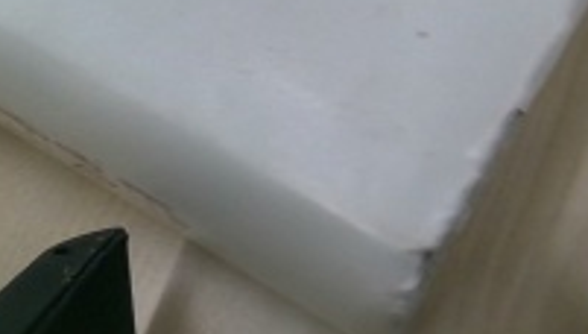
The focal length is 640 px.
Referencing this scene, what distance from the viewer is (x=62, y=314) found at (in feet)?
0.231

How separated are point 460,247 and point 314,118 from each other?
0.044 m

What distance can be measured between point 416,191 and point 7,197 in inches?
3.15

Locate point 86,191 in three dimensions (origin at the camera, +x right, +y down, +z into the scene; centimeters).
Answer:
(-4.0, 0.5, 12.2)

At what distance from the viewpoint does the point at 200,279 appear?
11.2 cm

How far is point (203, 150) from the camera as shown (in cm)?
8.1

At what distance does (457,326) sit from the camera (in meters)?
0.105

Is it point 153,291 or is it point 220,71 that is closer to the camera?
point 220,71

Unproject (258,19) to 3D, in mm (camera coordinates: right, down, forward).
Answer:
(-5, -20, 89)

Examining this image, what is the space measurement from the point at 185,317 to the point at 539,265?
63 millimetres

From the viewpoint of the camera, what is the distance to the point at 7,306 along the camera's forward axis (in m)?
0.070

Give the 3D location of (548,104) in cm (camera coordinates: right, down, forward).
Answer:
(4.8, -1.2, 12.1)

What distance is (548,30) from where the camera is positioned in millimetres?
101

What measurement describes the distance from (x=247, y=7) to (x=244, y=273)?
4.6 centimetres

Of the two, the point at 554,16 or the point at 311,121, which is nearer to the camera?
the point at 311,121

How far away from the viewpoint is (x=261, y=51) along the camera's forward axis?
0.087 meters

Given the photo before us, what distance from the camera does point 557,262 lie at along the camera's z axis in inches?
4.27

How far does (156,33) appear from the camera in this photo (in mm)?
87

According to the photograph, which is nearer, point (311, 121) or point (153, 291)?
point (311, 121)

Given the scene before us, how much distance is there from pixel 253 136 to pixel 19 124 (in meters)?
0.060
